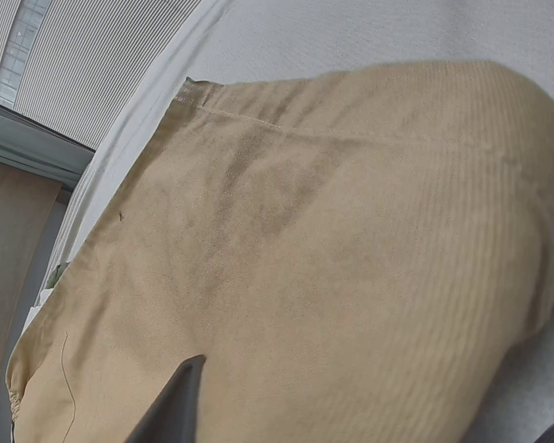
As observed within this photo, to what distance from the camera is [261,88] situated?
12.5 cm

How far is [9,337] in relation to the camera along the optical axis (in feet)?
1.663

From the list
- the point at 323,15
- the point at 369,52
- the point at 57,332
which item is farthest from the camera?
the point at 57,332

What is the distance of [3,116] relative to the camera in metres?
0.656

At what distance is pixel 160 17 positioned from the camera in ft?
2.495

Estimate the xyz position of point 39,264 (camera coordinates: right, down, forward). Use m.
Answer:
(-0.977, 0.180, 0.738)

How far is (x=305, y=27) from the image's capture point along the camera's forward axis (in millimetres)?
130

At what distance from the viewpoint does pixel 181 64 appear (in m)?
0.307

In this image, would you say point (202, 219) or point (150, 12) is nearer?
point (202, 219)

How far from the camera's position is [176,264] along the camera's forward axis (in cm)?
10.8

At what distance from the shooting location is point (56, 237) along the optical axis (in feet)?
2.606

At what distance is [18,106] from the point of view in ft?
2.405

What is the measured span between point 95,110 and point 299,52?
4.070 ft

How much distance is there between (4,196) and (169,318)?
4.451 ft

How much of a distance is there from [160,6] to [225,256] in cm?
114.0

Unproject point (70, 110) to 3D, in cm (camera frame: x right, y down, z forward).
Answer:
(-94.4, -55.3, 87.4)

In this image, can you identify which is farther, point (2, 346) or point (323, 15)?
point (2, 346)

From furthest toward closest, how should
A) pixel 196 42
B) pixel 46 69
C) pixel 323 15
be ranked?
pixel 46 69 → pixel 196 42 → pixel 323 15

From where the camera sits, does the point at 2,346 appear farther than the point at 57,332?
Yes

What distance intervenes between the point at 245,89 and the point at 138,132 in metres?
0.284

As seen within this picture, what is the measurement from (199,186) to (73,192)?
1362 millimetres

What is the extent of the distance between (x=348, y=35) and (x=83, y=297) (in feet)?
0.822

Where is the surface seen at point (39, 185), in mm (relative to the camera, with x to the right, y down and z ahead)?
(-1178, -202, 902)
